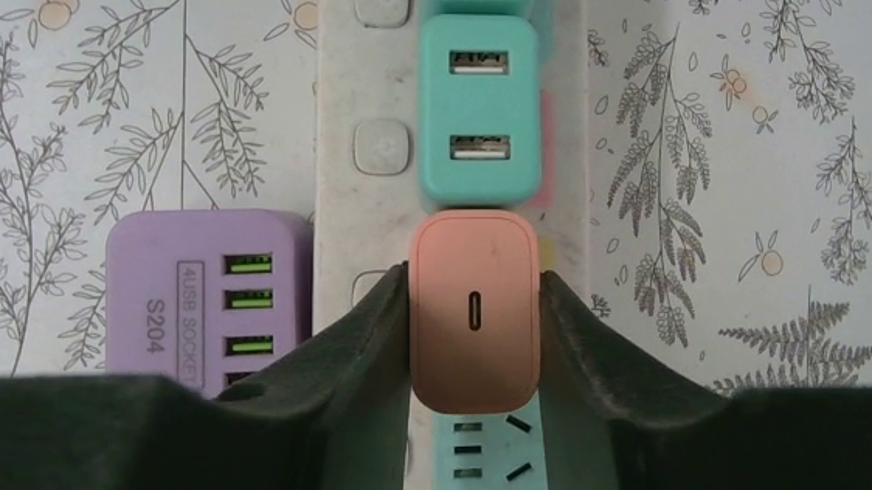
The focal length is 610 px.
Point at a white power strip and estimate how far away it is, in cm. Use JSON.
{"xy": [368, 203], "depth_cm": 16.8}
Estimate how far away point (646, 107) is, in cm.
21.1
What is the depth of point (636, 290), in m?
0.21
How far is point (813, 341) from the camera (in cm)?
21.3
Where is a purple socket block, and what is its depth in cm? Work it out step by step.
Pixel: (168, 320)
Endpoints: (107, 303), (311, 303)
Size in pixels = 311 - 107 = 204 px
Actual size ≈ 5.2 cm
Distance from the camera = focal length · actual size / size in pixels = 610 · 5.2 / 204 = 15.5 cm
